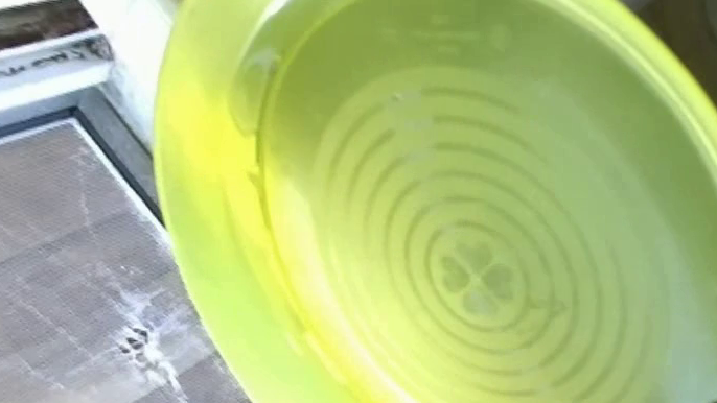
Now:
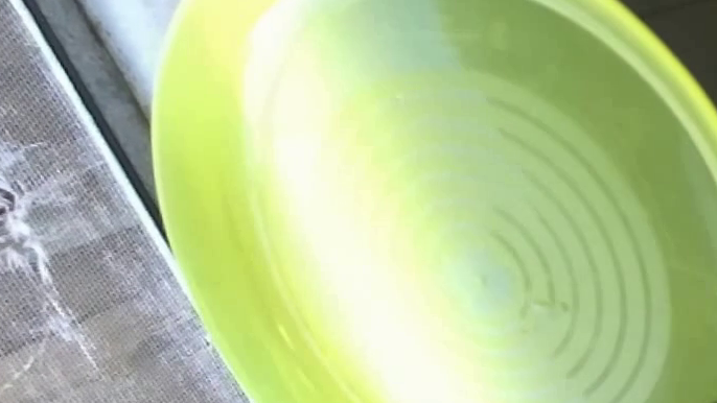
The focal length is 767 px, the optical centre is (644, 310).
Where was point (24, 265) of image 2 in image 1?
[160, 380]
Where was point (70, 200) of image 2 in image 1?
[185, 327]
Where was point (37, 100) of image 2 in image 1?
[153, 259]
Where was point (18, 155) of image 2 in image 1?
[146, 302]
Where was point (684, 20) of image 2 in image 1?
hidden
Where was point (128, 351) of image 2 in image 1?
out of view
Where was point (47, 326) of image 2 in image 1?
out of view
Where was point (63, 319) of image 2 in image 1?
out of view
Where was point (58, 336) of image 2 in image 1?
out of view
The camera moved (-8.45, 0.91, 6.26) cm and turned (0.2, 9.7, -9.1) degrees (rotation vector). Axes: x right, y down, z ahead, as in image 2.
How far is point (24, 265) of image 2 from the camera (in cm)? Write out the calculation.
In image 1: (160, 380)
Lens distortion: small
Corrected for the turn = (160, 380) rotated by (-0.2, -9.7, 9.1) degrees = (-51, 293)
Disparity in x = -51 - 24 = -75 px
Pixels from centre = -51 - 644 = -695 px
Depth = (focal length * move right - pixels from centre * move ahead) / disparity = (767 * (-8.45) - (-695) * 6.26) / (-75) = (-6481.15 - (-4350.7)) / (-75) = -2130.45 / (-75) = 28.4 cm
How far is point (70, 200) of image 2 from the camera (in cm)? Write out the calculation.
In image 1: (185, 327)
Lens distortion: small
Corrected for the turn = (185, 327) rotated by (-0.2, -9.7, 9.1) degrees = (-9, 239)
Disparity in x = -9 - 70 = -79 px
Pixels from centre = -9 - 644 = -653 px
Depth = (focal length * move right - pixels from centre * move ahead) / disparity = (767 * (-8.45) - (-653) * 6.26) / (-79) = (-6481.15 - (-4087.78)) / (-79) = -2393.37 / (-79) = 30.3 cm
